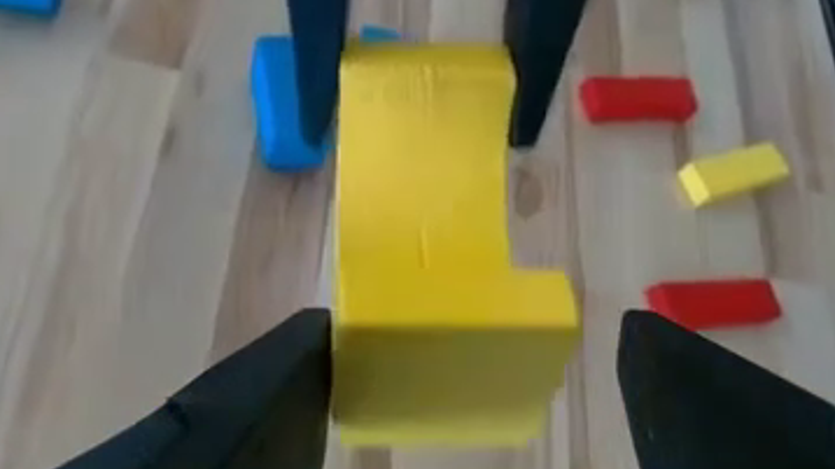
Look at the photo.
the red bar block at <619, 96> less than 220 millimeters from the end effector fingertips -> no
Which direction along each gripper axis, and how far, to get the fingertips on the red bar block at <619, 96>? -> right: 112 millimeters, down: 34 millimeters and forward: 369 millimeters
